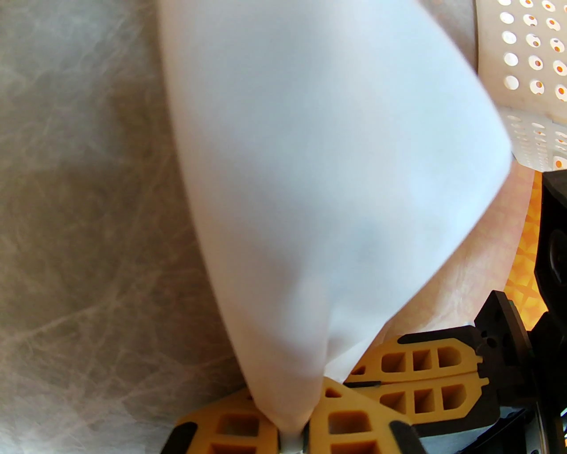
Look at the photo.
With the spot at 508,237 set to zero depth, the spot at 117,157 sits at -26 centimeters.
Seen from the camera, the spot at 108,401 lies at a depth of 5 centimeters.
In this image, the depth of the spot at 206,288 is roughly 6 centimeters.
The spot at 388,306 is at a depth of 10 centimeters.
